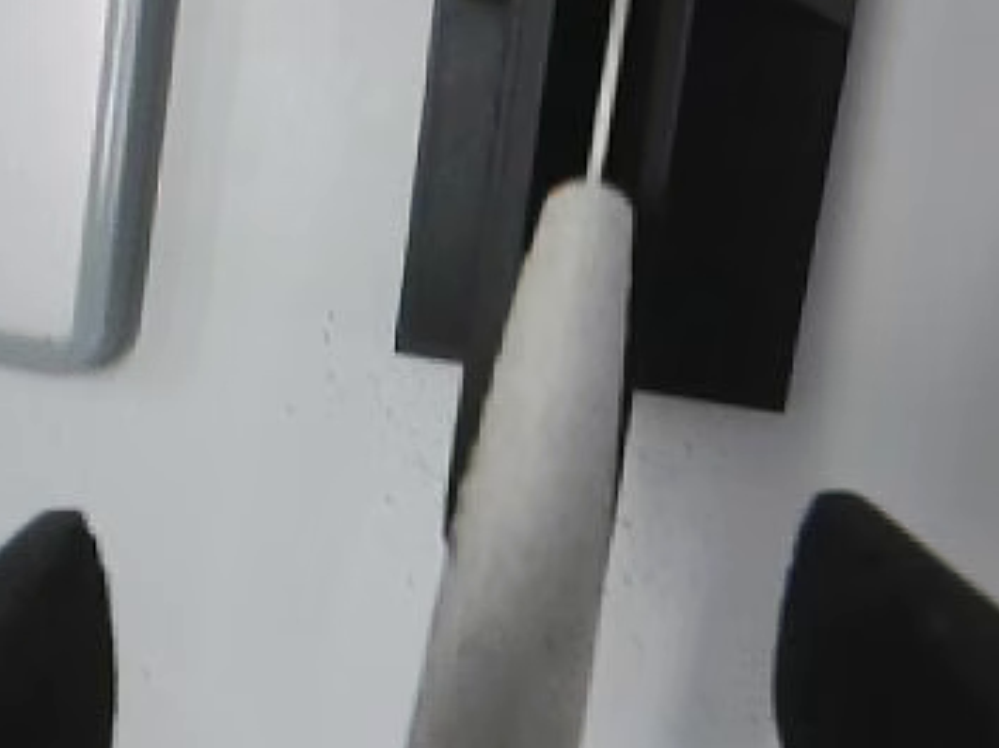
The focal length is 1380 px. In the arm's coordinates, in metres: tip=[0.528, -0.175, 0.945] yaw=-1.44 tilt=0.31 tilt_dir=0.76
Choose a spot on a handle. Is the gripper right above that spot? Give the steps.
Handle: pixel (529, 605)
Where the gripper would land: (471, 568)
Error right in the picture ≈ 0.006 m
Error up in the picture ≈ -0.003 m
Picture right, in the arm's axes = (cos(yaw), sin(yaw)) = (cos(-1.44), sin(-1.44)) = (0.130, -0.991)
Picture up, in the arm's axes = (-sin(yaw), cos(yaw)) = (0.991, 0.130)
Move = error right × picture right + error up × picture up = 0.006 × (0.130, -0.991) + (-0.003) × (0.991, 0.130) = (-0.002, -0.006) m
Target = tip + move = (0.528, -0.175) + (-0.002, -0.006) = (0.526, -0.181) m
Length of the move = √((-0.002)² + (-0.006)²) = 0.006 m
Lined up (within 0.02 m)? 0.006 < 0.02, so yes
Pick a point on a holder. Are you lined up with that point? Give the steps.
Holder: pixel (754, 40)
Where the gripper would land: (471, 568)
Error right in the picture ≈ 0.031 m
Error up in the picture ≈ 0.053 m
Picture right, in the arm's axes = (cos(yaw), sin(yaw)) = (cos(-1.44), sin(-1.44)) = (0.130, -0.991)
Picture up, in the arm's axes = (-sin(yaw), cos(yaw)) = (0.991, 0.130)
Move = error right × picture right + error up × picture up = 0.031 × (0.130, -0.991) + 0.053 × (0.991, 0.130) = (0.057, -0.024) m
Target = tip + move = (0.528, -0.175) + (0.057, -0.024) = (0.585, -0.199) m
Length of the move = √(0.057² + (-0.024)²) = 0.062 m
Lined up (within 0.02 m)? 0.062 ≥ 0.02, so no
